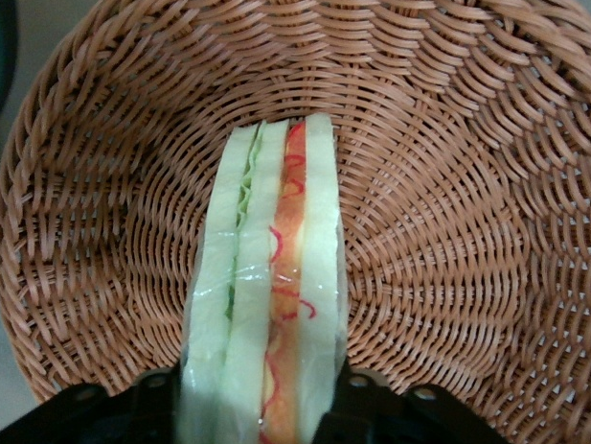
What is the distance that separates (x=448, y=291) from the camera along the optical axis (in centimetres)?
18.9

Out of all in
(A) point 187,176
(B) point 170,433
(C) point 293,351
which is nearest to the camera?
(B) point 170,433

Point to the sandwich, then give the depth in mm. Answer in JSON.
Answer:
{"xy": [266, 321], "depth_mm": 116}

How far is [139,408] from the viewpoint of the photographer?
9.9 centimetres

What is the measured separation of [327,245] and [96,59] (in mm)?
119

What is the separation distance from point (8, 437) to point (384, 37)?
0.592ft

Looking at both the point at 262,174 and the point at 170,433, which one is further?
the point at 262,174

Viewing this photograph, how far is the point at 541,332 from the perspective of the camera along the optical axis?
0.175 m

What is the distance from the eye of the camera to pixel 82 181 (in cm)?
18.3

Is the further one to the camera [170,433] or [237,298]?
[237,298]

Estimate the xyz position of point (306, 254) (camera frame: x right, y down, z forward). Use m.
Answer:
(0.004, 0.011, 0.125)

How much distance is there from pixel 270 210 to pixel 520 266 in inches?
5.15

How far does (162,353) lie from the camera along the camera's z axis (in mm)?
220

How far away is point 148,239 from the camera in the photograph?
8.16 inches

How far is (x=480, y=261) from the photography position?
0.603ft

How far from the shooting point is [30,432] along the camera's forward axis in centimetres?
9.4

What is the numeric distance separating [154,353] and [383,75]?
0.649 ft

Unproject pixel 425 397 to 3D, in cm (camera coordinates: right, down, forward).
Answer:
(3.7, 4.9, 10.3)
